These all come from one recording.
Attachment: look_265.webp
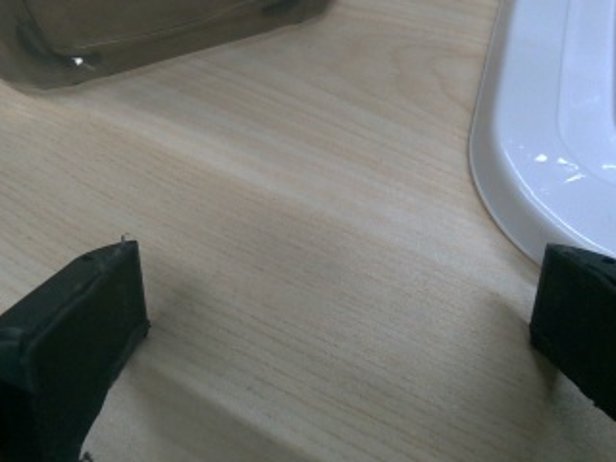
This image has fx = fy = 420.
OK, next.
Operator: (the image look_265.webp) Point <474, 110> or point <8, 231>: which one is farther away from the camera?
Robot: point <474, 110>
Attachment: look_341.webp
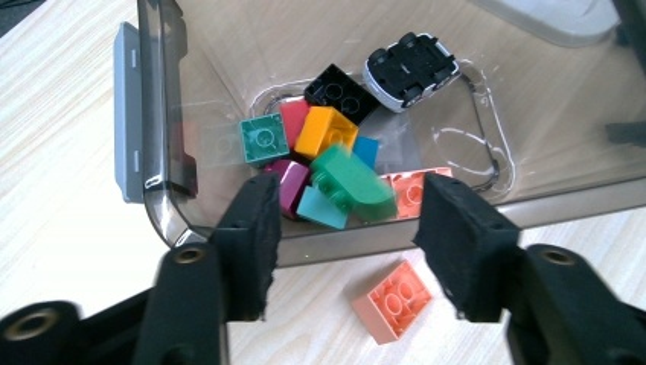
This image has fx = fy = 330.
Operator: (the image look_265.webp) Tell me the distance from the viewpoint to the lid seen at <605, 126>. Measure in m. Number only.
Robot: 0.116
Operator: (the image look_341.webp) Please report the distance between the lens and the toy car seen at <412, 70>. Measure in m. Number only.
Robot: 0.224
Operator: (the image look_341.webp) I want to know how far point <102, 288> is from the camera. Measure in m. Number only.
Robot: 0.237
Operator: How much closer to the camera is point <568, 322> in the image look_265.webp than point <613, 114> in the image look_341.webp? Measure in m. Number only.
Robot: 0.189
